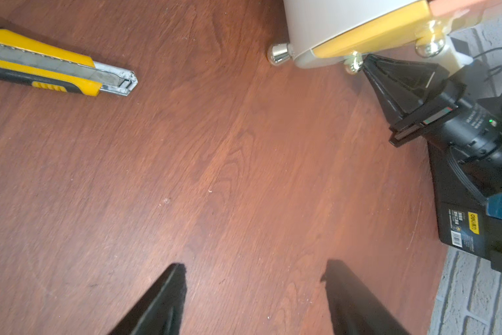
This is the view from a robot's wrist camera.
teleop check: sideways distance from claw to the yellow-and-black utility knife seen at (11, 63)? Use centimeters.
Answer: 16.3 cm left
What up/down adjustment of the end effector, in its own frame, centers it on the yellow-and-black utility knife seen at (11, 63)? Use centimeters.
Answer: 6.5 cm up
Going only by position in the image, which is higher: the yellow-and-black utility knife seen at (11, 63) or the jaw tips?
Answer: the yellow-and-black utility knife seen at (11, 63)
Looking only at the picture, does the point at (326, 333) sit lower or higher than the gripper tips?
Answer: lower
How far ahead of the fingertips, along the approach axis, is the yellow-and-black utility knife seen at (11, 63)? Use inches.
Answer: 3.5 in
